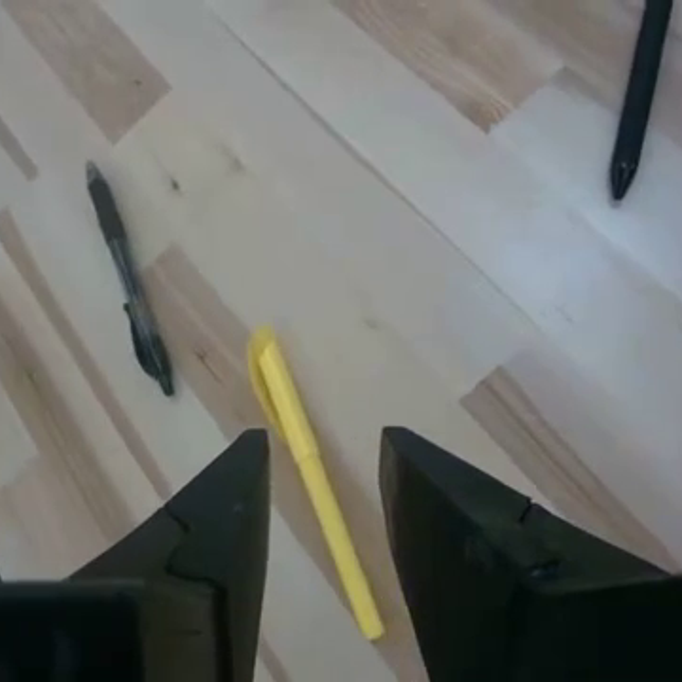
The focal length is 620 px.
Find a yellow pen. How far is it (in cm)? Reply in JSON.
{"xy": [273, 387], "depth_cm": 27.2}
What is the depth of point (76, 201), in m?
0.346
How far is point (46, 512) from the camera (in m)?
0.312
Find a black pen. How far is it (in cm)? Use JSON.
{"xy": [146, 341], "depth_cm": 30.1}
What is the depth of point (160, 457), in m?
0.295
